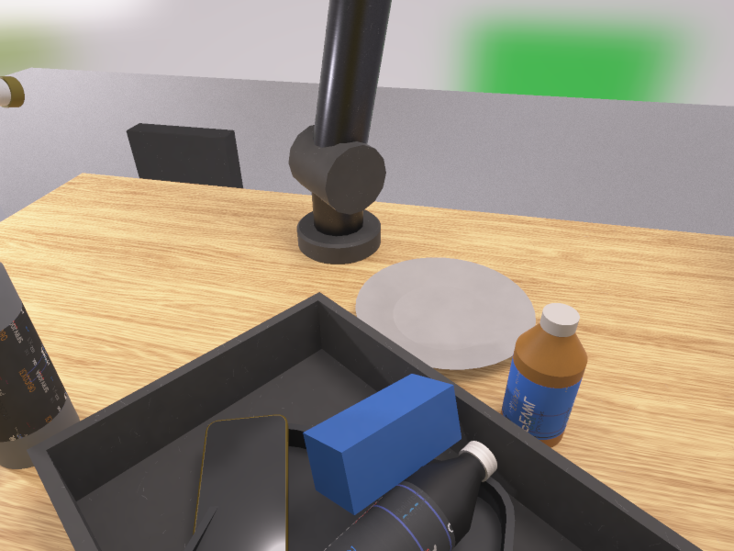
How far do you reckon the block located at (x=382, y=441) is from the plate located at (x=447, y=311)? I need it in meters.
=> Somewhere around 0.310 meters.
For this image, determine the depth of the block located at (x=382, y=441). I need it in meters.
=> That's 0.370 meters.
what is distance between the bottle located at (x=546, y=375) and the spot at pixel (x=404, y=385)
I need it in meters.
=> About 0.122 meters, straight-line.
